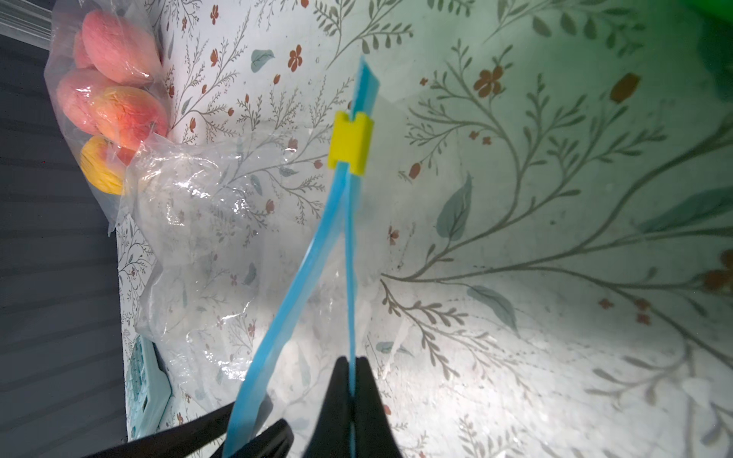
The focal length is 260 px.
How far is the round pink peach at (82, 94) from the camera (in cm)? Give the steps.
Real size ≈ 6.5 cm
Opposite edges: (74, 123), (91, 69)
Apparent size = √((91 - 74)² + (123 - 69)²) = 57 px
Depth = focal length × real size / apparent size = 260 × 6.5 / 57 = 29.6 cm
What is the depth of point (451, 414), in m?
0.14
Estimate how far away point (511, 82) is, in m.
0.12
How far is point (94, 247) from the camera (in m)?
0.50
